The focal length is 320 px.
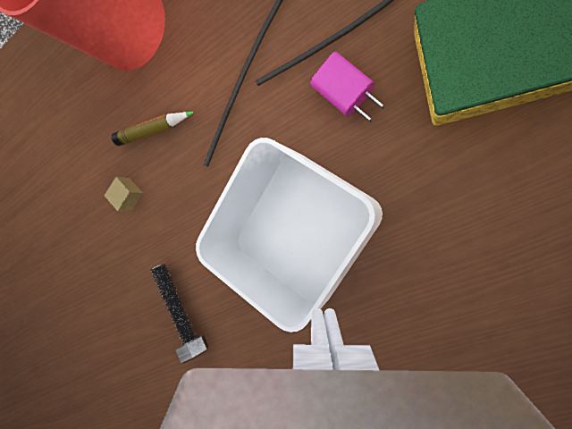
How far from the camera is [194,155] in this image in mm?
312

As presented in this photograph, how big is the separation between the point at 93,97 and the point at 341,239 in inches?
12.50

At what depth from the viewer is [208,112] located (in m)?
0.305

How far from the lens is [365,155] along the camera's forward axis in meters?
0.253

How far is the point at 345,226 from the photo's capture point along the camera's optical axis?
257mm

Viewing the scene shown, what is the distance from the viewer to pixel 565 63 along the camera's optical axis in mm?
181

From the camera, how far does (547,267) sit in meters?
0.213

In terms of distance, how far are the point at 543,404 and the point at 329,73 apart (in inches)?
10.84

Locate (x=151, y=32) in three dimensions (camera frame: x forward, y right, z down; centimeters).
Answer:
(31.1, -13.1, -17.6)

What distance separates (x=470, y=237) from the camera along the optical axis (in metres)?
0.228

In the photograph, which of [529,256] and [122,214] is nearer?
[529,256]

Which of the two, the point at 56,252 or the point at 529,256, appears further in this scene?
the point at 56,252

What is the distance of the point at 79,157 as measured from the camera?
1.207 ft

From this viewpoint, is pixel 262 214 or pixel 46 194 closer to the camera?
pixel 262 214

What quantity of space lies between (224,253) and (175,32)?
0.742 feet

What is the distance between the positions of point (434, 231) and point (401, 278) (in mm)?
43

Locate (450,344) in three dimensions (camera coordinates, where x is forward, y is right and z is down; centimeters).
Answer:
(23.4, 12.0, 9.5)

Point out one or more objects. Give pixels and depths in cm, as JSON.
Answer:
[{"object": "block", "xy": [123, 194], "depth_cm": 32.1}, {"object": "sponge", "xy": [492, 54], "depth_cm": 19.4}, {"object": "bin", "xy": [286, 232], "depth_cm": 27.5}, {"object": "bolt", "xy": [170, 296], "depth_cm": 30.4}, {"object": "plug", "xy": [343, 85], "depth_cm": 24.2}, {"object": "marker", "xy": [148, 128], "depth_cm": 31.4}]
